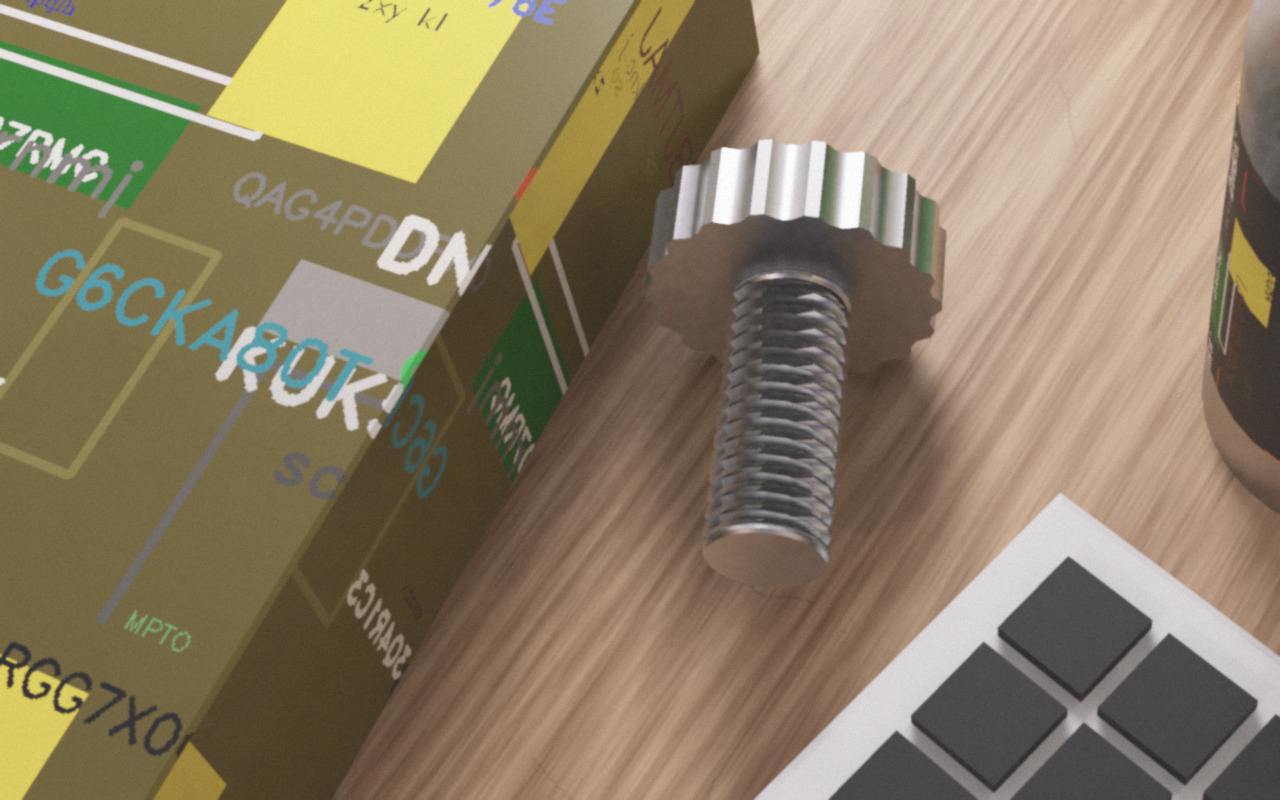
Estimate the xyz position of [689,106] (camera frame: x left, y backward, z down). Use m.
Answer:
(-0.009, -0.386, -0.052)

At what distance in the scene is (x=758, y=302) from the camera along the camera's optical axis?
0.343 metres

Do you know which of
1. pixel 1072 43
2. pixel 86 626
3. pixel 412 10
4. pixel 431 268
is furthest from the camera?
pixel 1072 43

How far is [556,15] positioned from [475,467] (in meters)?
0.074

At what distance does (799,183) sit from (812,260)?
0.013m

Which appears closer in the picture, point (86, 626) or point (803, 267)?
point (86, 626)

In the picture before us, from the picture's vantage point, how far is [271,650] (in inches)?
12.18

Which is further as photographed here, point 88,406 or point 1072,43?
point 1072,43

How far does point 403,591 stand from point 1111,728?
0.362 ft

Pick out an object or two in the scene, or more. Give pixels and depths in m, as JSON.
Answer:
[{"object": "bolt", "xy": [788, 327], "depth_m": 0.338}]

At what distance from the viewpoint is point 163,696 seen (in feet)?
0.982

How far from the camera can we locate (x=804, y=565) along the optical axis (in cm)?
32.7

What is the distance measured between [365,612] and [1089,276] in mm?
136

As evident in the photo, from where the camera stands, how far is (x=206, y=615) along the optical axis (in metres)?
0.305

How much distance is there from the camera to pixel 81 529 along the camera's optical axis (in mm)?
316

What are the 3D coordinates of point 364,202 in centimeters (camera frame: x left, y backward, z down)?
(4.3, -33.9, -3.1)

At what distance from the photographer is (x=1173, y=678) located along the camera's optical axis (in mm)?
316

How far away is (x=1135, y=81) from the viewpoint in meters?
0.393
